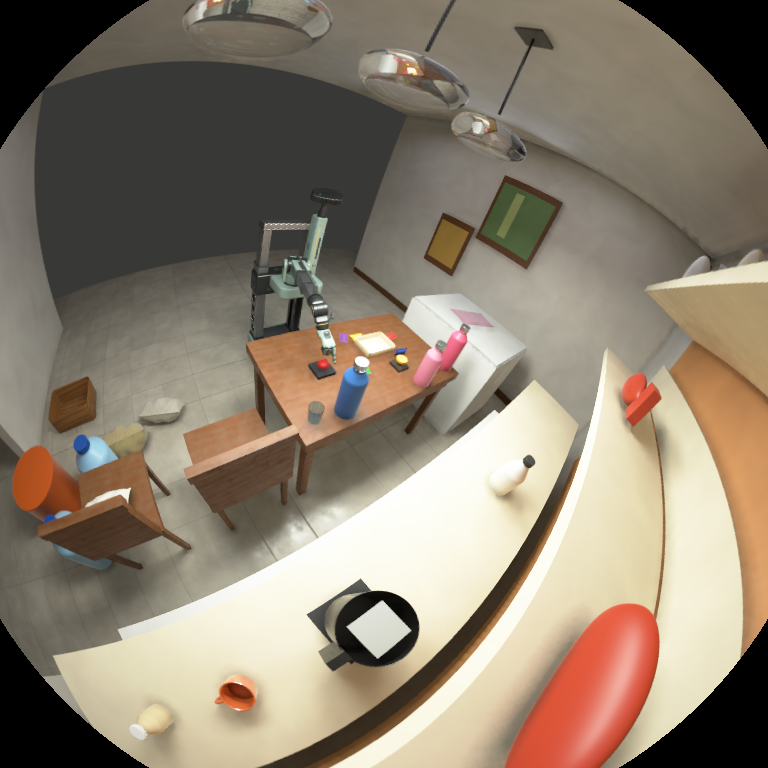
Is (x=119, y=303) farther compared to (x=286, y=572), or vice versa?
(x=119, y=303)

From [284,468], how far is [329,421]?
0.294 metres

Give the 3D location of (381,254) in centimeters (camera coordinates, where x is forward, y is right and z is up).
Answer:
(377.9, -3.8, 195.4)

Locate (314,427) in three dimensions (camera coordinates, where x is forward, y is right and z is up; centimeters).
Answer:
(115.3, -30.5, -19.1)

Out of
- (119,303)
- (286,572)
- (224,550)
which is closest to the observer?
(286,572)

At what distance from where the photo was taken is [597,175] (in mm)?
1431

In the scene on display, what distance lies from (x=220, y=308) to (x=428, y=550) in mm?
3065

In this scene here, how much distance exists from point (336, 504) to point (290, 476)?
0.609 meters

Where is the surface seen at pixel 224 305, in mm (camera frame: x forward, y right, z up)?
(2674, -1843, 907)

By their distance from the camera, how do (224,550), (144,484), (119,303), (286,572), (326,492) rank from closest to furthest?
(286,572) → (144,484) → (224,550) → (326,492) → (119,303)

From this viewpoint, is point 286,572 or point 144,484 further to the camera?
point 144,484

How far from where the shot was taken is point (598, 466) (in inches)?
17.34

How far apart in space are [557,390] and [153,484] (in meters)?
3.653

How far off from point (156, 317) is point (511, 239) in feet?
12.852

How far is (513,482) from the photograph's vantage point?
3.085 feet

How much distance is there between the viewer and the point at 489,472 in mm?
1097

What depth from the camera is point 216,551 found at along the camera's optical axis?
3.786ft

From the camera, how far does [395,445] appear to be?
214.3 centimetres

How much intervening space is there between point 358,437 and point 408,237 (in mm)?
2773

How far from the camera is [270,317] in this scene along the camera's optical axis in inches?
109.21

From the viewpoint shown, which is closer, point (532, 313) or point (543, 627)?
point (543, 627)

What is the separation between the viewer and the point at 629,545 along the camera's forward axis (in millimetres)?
307

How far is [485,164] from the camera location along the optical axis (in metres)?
2.197
